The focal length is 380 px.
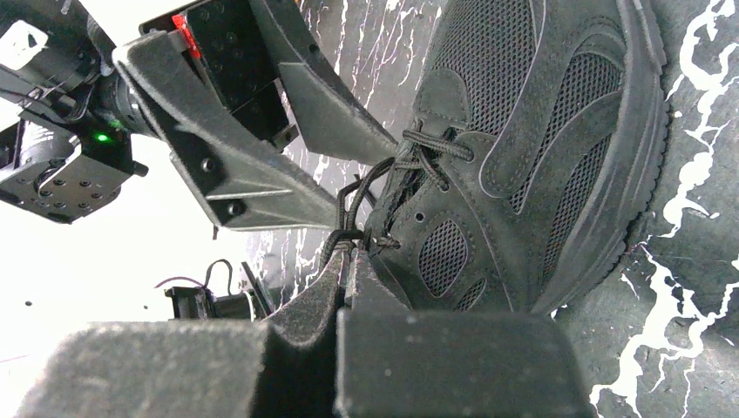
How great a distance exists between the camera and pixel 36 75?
197mm

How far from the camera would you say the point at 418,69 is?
26.9cm

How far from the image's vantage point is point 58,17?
0.620 feet

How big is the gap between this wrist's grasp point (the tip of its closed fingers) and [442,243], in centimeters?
3.7

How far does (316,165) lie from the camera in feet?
1.346

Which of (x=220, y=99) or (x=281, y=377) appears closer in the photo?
(x=281, y=377)

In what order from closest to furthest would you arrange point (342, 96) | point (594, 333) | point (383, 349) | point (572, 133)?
point (383, 349) < point (572, 133) < point (594, 333) < point (342, 96)

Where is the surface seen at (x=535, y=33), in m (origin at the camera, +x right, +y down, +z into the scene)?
(0.058, -0.063, 0.131)

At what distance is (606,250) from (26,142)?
1.098ft

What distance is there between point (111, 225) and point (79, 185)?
596 millimetres

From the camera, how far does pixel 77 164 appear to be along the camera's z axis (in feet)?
0.774

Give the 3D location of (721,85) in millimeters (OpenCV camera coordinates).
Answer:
(126, -46, 135)

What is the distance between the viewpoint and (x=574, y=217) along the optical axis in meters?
0.145

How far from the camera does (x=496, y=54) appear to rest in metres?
0.137

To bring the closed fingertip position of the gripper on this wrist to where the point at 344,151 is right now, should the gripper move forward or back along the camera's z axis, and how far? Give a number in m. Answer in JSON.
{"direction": "forward", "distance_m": 0.079}

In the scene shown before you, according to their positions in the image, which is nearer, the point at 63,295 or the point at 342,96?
the point at 342,96

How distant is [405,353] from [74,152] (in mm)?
282

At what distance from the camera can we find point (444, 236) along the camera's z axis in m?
0.151

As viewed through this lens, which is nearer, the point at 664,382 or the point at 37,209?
the point at 664,382

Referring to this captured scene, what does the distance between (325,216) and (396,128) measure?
0.135 meters

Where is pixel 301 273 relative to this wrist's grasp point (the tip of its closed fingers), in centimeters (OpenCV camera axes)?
(-7.4, 5.6, 30.8)

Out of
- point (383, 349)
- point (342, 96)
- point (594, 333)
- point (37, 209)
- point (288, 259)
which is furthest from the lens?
point (288, 259)

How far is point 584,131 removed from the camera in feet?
0.441

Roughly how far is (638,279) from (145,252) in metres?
0.878

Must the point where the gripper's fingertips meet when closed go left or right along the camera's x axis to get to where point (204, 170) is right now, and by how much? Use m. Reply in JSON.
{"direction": "left", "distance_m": 0.075}

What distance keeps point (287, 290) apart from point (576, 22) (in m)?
0.453

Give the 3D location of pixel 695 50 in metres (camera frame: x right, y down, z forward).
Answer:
(0.122, -0.061, 0.140)
